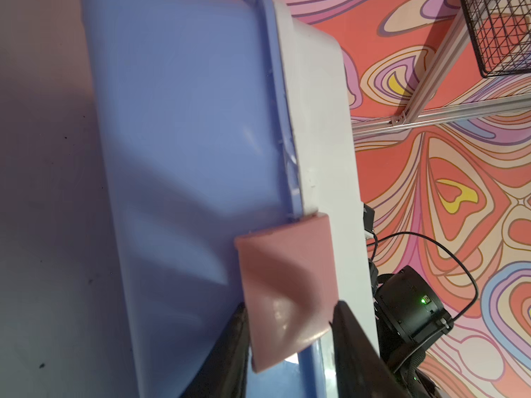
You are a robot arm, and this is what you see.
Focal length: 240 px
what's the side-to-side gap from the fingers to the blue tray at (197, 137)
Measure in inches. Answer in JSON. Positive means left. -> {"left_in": 1.3}
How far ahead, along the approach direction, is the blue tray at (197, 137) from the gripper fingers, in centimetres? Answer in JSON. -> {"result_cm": 2.7}
